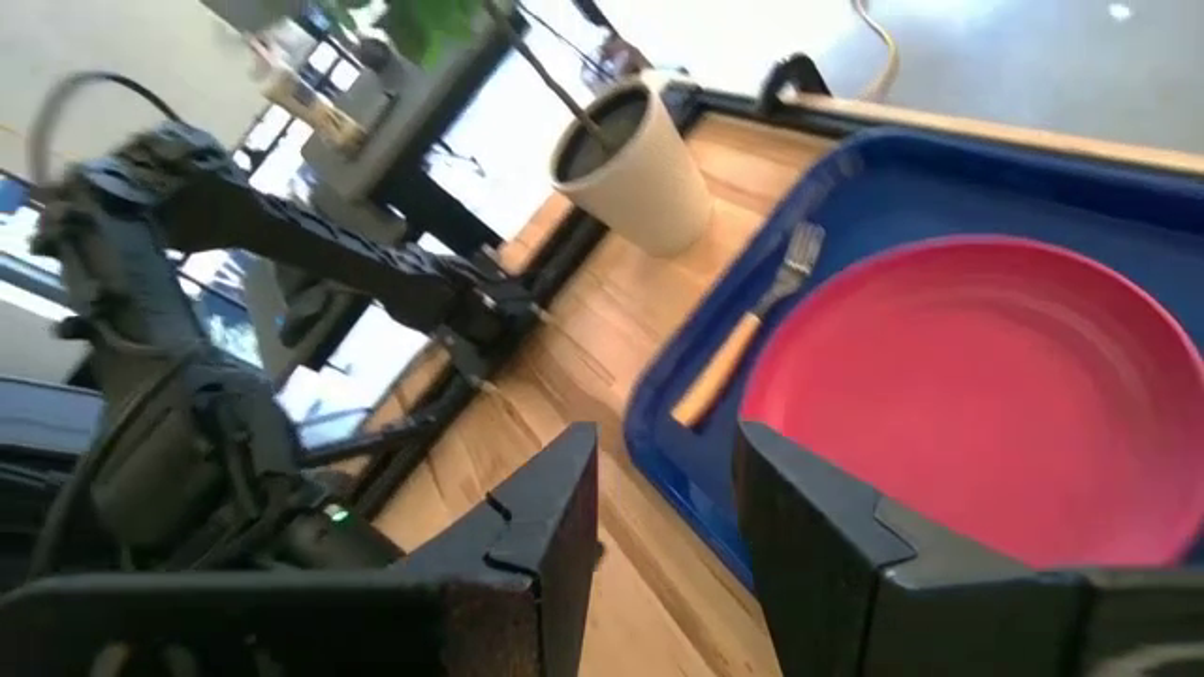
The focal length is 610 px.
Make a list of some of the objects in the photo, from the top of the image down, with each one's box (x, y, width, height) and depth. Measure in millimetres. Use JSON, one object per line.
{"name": "white plant pot", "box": [551, 81, 162, 177], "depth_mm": 562}
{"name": "blue tray", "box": [625, 130, 579, 457], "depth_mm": 515}
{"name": "fork with wooden handle", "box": [672, 222, 152, 205], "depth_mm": 527}
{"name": "red plate", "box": [741, 237, 463, 331], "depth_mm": 361}

